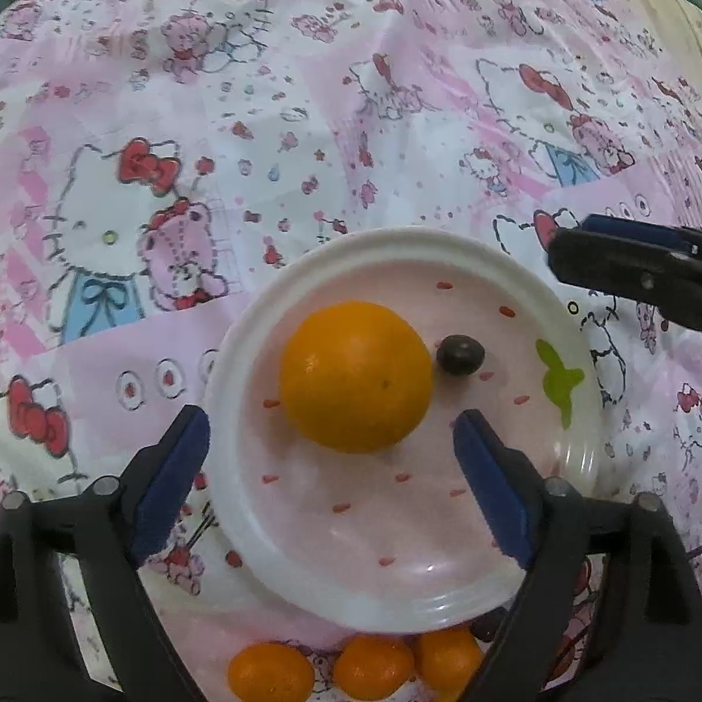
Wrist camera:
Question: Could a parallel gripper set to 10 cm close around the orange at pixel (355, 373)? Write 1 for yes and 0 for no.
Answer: 1

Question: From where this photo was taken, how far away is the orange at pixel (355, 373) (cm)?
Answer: Roughly 13.2 cm.

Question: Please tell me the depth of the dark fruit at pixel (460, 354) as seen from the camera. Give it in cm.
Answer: 16.9 cm or so.

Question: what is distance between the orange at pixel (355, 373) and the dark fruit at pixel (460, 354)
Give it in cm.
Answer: Somewhere around 6.6 cm.

